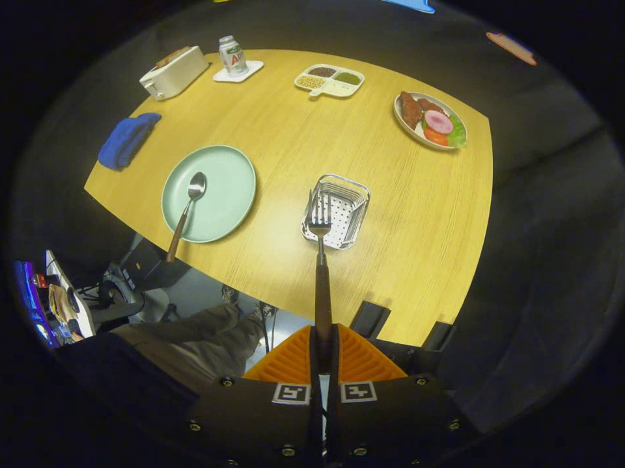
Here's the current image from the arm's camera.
Operator: Tell me how far into the scene the point at <283, 321> sits, measured from the camera.
Robot: I'd say 1119 millimeters.
Operator: How far off is the point at <256, 237> from whoever took this picture?
Robot: Looks like 370 millimeters.
Operator: So how far away from us is the point at <392, 108> in this picture?
Robot: The camera is 405 millimeters from the point at <392, 108>.
Operator: 200 millimeters — is the point at <454, 265> closer than that to the camera?
Robot: no
